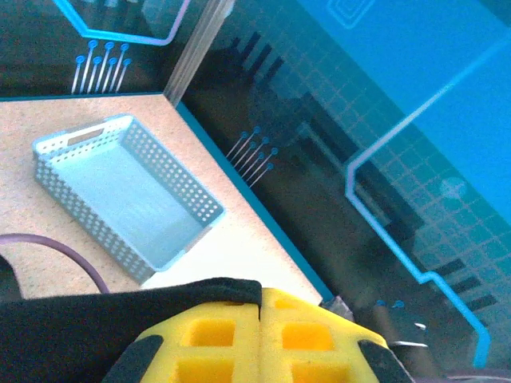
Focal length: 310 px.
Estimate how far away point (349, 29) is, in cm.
60.8
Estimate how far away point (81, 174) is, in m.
0.586
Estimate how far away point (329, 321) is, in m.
0.070
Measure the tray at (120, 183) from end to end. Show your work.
Actual size ≈ 29.7 cm
Edge pixels: (70, 132), (186, 249)
Apparent size = √((186 - 70)² + (249 - 132)²) = 165 px
